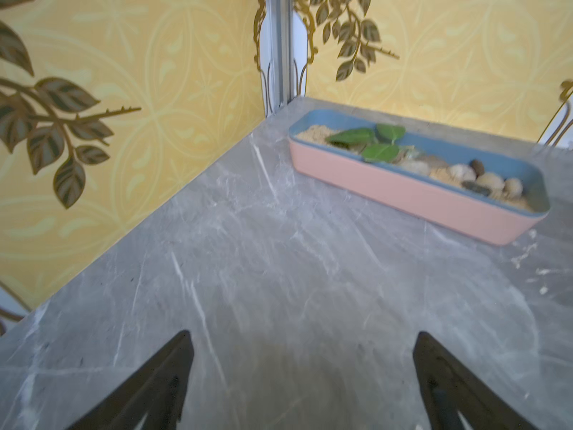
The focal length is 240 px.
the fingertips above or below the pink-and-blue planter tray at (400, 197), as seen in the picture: below
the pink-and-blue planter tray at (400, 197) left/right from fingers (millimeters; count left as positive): -107
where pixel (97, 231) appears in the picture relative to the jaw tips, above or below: above
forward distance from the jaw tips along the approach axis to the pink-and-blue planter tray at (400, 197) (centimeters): 17
